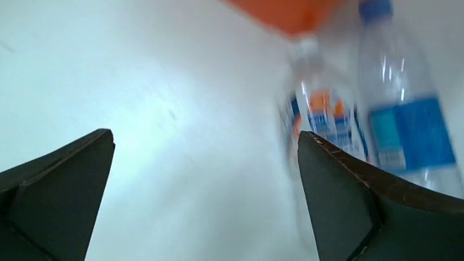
**Question:** How far is the bottle located at (411,146) from where the fingertips are? No need to be exact.
**Answer:** 23 cm

